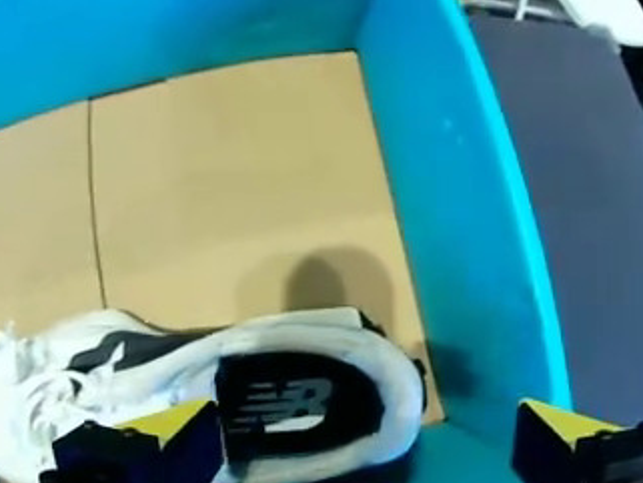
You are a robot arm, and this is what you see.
Question: Depth comparison between the spot at 25,111 and the spot at 633,345: which is farther?
Answer: The spot at 633,345

Question: Is the spot at 363,41 or the spot at 427,439 the nearer one?
Answer: The spot at 427,439

Question: The spot at 93,155 is how far from the camera?
Answer: About 27.1 cm

Question: How far is the spot at 203,75 from me, looking through this camera?
Answer: About 28.9 cm

Question: Calculate the distance from the spot at 203,75 to the spot at 633,345.
Answer: About 42.9 cm

Question: depth of the spot at 237,7
Answer: About 23.1 cm

Question: Based on this photo, what's the distance between the spot at 93,155 and the spot at 363,41?
Answer: About 21.3 cm

